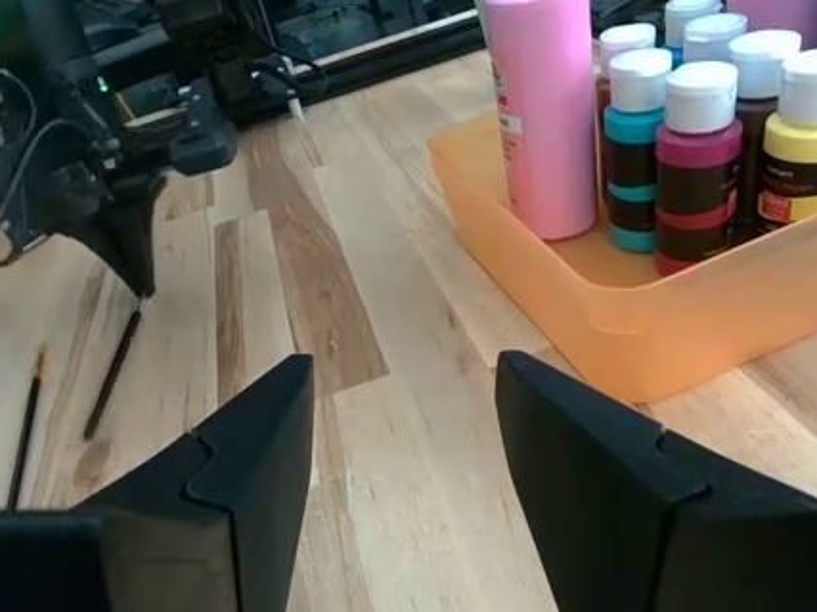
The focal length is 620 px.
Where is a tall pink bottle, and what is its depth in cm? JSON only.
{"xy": [538, 8], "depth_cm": 28.5}
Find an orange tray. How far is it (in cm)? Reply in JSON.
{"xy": [647, 331], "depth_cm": 22.2}
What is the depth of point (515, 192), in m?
0.35
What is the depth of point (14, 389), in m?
0.38
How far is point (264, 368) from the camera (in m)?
0.33
